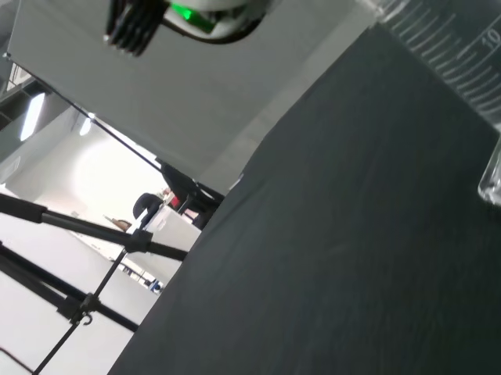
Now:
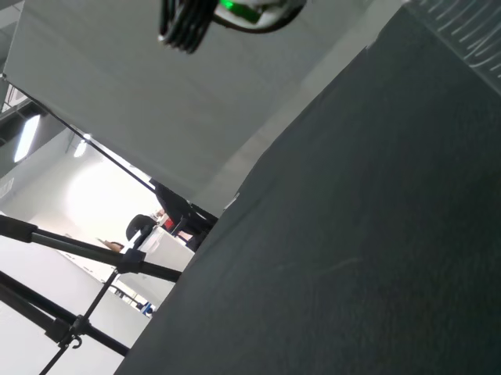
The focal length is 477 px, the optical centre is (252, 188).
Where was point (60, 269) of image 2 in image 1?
[69, 247]
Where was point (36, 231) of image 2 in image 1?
[45, 212]
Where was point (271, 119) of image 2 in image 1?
[275, 97]
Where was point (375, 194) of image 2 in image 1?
[371, 183]
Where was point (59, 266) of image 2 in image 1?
[68, 244]
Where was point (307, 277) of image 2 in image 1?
[305, 262]
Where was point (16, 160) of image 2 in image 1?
[22, 139]
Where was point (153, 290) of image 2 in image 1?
[160, 267]
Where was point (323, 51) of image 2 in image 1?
[328, 28]
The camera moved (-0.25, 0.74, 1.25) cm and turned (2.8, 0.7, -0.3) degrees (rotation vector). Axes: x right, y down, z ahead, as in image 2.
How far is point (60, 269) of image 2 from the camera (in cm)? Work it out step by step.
Match in image 1: (69, 247)
Lens distortion: small
With the camera's turn undone = (69, 247) rotated by (-2.8, -0.7, 0.3) degrees = (61, 270)
Disparity in x = 61 - 60 = 1 px, too small to triangulate
Depth ≈ 215.1 cm
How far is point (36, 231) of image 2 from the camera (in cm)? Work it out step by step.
Match in image 1: (45, 212)
Lens distortion: small
With the camera's turn undone = (45, 212) rotated by (-2.8, -0.7, 0.3) degrees = (37, 235)
Disparity in y = 235 - 231 = 4 px, too small to triangulate
Depth ≈ 75.3 cm
